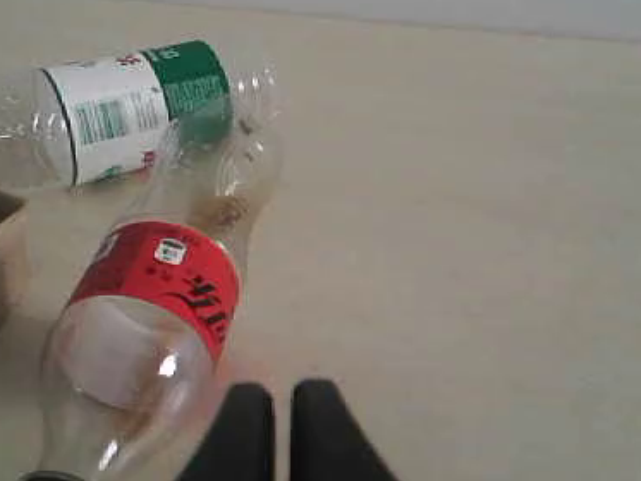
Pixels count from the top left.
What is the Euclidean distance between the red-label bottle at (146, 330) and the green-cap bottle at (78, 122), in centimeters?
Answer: Close to 16.5 centimeters.
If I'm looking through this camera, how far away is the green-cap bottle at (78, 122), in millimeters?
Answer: Close to 417 millimeters.
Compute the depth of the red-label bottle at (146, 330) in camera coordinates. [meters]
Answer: About 0.293 meters from the camera.
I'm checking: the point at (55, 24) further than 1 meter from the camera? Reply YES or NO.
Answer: NO
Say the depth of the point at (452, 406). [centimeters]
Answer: The camera is 35.4 centimeters from the point at (452, 406).
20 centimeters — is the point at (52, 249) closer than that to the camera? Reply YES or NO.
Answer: NO
